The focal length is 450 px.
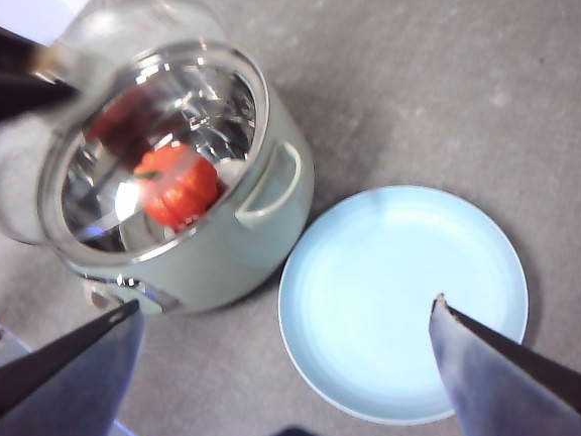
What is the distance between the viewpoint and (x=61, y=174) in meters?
0.428

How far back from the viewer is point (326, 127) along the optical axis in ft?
1.678

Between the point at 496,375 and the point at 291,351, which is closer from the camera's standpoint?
the point at 496,375

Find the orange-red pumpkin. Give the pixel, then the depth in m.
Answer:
(181,188), 0.401 m

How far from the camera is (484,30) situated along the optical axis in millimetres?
494

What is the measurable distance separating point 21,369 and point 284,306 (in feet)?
1.077

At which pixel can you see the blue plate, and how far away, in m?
(400, 301), 0.391 m

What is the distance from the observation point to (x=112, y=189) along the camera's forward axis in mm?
480

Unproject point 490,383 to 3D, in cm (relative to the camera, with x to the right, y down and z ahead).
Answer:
(4.3, 3.6, 9.8)

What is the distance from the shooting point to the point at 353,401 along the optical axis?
0.359 metres

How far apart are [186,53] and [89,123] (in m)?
0.119

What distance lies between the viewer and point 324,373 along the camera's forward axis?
378mm

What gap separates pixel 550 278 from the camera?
359mm

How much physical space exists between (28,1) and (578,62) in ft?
2.878

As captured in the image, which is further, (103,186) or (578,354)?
(103,186)

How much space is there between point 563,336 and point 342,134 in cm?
28.1

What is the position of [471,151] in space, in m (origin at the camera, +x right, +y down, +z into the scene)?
(0.171, -0.063, 0.434)

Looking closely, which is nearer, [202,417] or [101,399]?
[101,399]

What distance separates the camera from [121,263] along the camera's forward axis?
35.0cm

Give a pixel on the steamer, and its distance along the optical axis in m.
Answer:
(250, 236), 0.371 m
